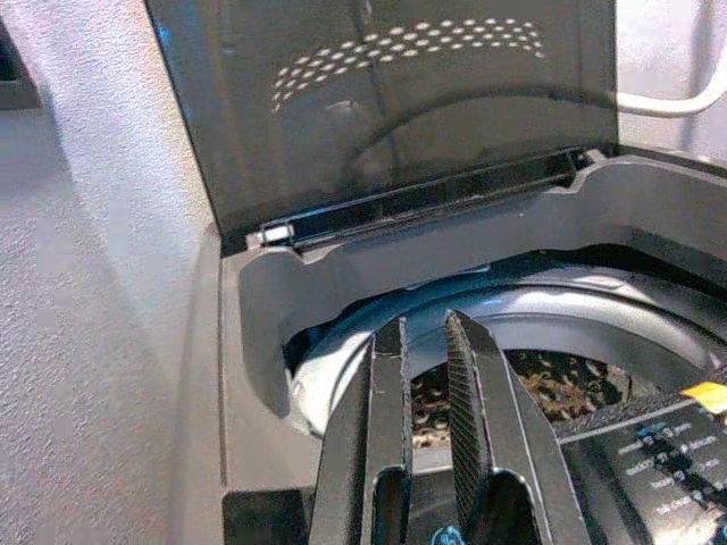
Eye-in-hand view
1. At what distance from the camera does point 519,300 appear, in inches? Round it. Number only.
22
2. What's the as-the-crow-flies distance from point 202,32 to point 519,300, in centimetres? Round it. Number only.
43
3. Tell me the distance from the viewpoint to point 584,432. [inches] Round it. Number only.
8
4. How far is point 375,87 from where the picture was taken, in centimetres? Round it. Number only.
45
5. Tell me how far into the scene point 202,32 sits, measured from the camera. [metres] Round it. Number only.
0.39
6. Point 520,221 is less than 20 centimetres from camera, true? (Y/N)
N
